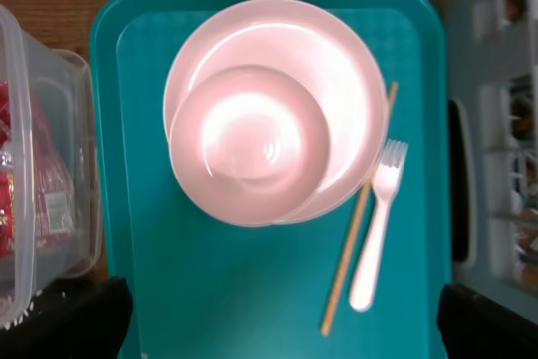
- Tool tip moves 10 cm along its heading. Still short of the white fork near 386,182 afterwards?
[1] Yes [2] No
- 1
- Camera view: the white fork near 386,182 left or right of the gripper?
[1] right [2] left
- 1
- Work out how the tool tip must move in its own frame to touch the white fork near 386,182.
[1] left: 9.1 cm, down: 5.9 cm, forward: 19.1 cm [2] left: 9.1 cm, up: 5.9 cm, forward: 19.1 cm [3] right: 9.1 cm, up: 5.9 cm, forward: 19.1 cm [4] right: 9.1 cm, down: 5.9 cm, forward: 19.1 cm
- 4
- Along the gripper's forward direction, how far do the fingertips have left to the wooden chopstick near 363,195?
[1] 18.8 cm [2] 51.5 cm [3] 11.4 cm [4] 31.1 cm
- 1
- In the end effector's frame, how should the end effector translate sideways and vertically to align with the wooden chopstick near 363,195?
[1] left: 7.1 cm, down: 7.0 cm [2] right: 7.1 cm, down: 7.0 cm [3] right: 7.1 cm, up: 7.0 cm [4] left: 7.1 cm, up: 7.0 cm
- 2
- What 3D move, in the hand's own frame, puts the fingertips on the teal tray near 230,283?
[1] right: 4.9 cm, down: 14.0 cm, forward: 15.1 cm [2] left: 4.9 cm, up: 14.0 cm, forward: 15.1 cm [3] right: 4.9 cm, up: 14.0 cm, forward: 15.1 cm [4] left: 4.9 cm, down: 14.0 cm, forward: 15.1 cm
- 4
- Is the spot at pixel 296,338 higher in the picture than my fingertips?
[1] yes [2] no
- 2
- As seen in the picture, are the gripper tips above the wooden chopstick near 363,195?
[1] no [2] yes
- 1
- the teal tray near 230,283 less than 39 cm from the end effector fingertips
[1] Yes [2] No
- 1
